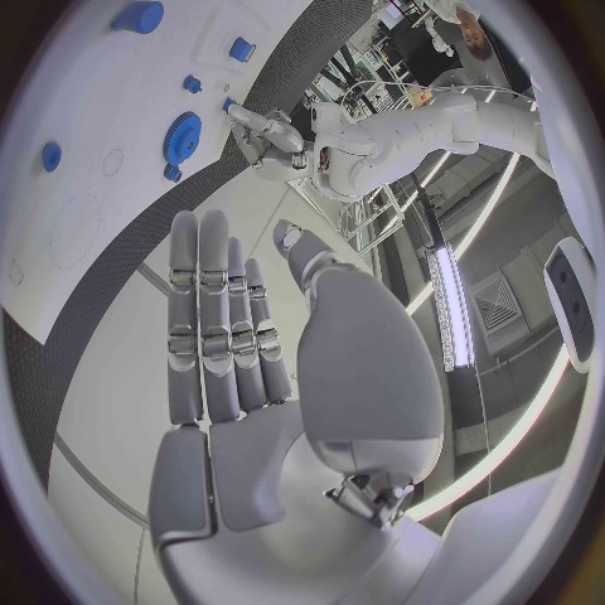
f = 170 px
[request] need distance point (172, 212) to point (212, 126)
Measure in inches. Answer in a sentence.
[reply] I get 5.7 inches.
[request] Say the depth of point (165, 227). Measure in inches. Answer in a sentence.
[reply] It's roughly 10.1 inches from the lens.
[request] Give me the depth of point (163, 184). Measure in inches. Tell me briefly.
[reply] Depth: 6.5 inches.
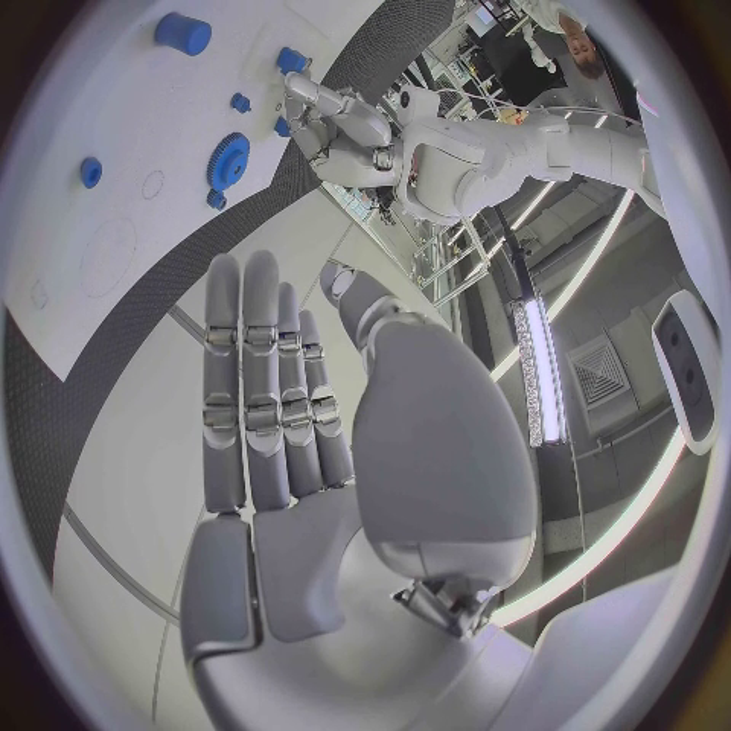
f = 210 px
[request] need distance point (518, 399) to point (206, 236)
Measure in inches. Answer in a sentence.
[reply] I get 104.0 inches.
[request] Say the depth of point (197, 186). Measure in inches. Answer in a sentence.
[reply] It's roughly 5.4 inches from the lens.
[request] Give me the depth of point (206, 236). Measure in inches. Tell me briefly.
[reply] Depth: 9.1 inches.
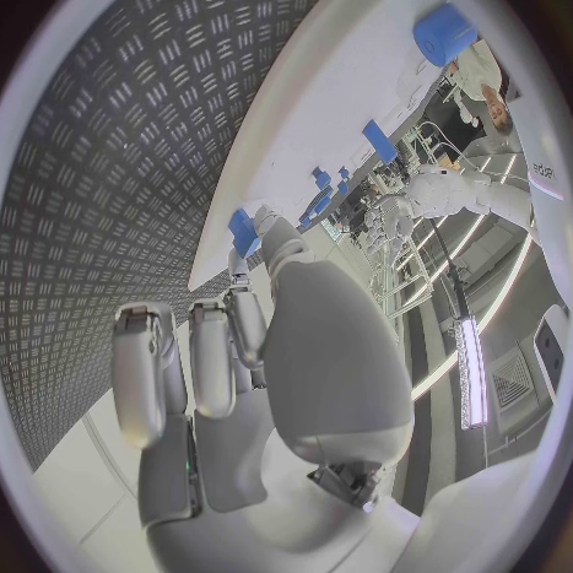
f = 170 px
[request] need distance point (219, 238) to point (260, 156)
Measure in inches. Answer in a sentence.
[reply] I get 2.6 inches.
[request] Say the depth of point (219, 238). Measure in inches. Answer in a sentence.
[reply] It's roughly 4.5 inches from the lens.
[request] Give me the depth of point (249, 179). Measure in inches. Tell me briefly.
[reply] Depth: 2.8 inches.
